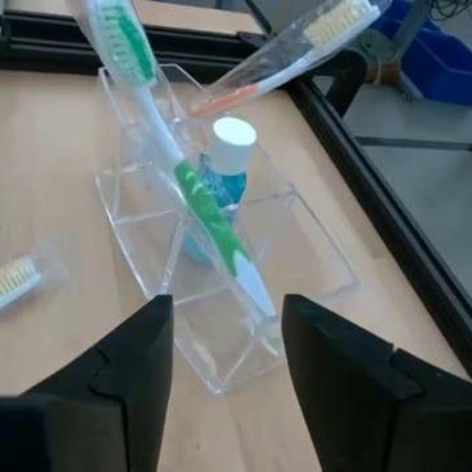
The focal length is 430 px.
- Is a small blue tube in the frame? Return a boolean.
- True
- Lateral shift needed to align the end effector with the holder at <143, 237> (cm)?
- Left by 3.9 cm.
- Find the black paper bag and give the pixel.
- Black paper bag not visible.
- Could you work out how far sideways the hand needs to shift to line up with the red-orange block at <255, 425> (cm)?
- Not visible.
